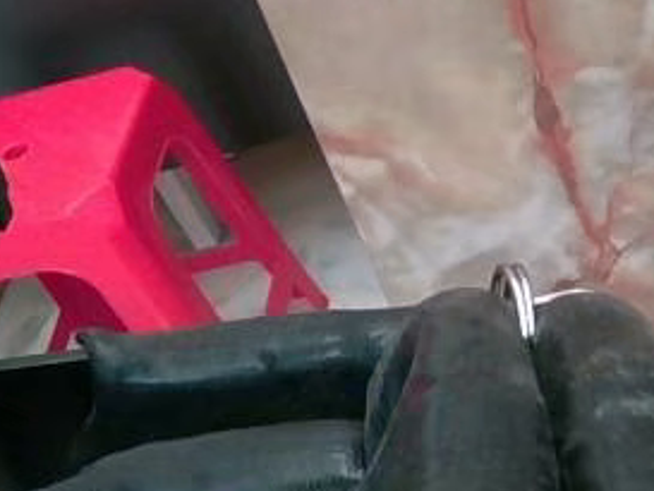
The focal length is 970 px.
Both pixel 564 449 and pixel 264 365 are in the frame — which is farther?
pixel 264 365

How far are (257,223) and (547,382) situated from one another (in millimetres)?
1168

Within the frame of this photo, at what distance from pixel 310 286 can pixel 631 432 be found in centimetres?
125.1

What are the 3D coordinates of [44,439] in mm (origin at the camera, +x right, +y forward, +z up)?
(-36, 134, -25)

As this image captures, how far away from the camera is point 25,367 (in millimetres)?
132

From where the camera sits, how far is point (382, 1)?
0.553 m

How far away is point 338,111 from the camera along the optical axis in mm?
594

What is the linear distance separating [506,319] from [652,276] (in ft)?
1.973

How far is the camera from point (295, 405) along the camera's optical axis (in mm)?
126

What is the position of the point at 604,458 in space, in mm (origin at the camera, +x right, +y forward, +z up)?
(19, 65, -15)

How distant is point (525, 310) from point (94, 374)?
59 mm

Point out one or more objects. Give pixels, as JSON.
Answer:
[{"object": "small metal key ring", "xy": [516, 288]}]

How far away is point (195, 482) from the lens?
0.106 metres

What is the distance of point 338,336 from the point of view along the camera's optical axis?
0.129 m

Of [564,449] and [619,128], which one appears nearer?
[564,449]

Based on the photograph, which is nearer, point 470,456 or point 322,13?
point 470,456

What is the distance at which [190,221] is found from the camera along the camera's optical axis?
4.387 feet

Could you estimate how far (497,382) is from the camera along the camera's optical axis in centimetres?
7.5
